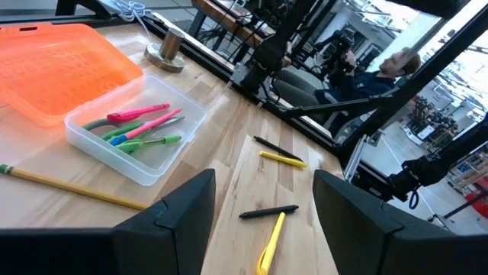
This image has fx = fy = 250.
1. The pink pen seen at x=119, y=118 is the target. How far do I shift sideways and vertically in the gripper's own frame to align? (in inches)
7.5 inches left; 1.4 inches down
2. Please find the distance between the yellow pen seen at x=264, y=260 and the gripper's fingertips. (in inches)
about 10.2 inches
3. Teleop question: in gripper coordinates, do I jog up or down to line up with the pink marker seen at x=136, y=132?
down
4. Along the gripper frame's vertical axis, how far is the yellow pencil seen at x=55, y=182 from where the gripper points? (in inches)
2.9 inches down
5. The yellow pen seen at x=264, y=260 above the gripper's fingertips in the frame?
no
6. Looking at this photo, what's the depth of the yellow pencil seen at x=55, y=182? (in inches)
about 10.0 inches
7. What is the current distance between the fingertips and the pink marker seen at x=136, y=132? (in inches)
about 11.5 inches
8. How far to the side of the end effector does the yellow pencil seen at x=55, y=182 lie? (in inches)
8.2 inches left
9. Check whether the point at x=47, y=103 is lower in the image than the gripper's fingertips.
no
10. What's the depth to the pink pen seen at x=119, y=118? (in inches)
about 13.8 inches
